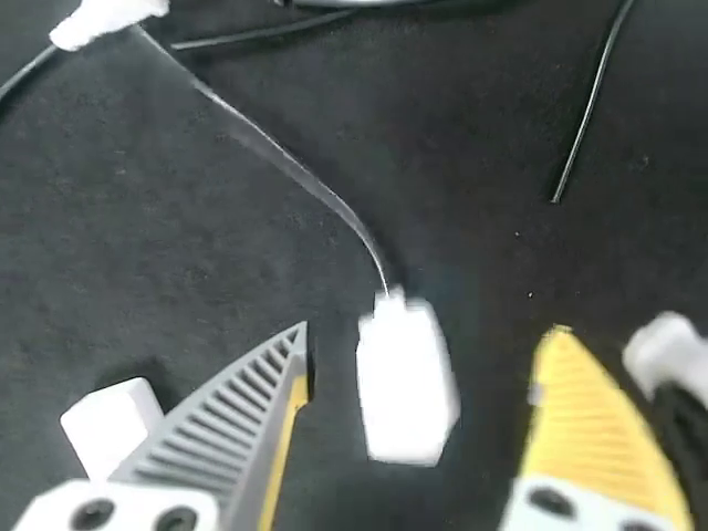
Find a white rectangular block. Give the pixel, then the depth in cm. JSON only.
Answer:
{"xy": [403, 371], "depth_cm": 18.8}

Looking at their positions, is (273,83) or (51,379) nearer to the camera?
(273,83)

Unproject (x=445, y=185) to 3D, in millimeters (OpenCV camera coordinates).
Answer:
(40, -29, 196)

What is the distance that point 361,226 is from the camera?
0.20 metres

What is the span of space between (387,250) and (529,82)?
0.08 meters

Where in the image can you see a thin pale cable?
(277, 155)

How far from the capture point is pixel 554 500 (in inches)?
3.04

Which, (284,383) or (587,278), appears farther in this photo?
(587,278)

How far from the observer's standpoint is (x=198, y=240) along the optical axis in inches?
7.85

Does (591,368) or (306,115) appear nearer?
(591,368)

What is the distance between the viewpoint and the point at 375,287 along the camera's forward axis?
205 millimetres

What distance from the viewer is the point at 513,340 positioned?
21.0 cm

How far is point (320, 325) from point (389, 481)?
79mm

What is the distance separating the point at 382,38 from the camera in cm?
18.5

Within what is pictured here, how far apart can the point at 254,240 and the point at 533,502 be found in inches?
5.70

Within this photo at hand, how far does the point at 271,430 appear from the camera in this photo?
0.09 m

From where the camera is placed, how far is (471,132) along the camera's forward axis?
19.2 cm

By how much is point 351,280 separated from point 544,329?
8.3 centimetres

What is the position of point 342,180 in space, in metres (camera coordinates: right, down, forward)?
(0.000, -0.031, 0.195)
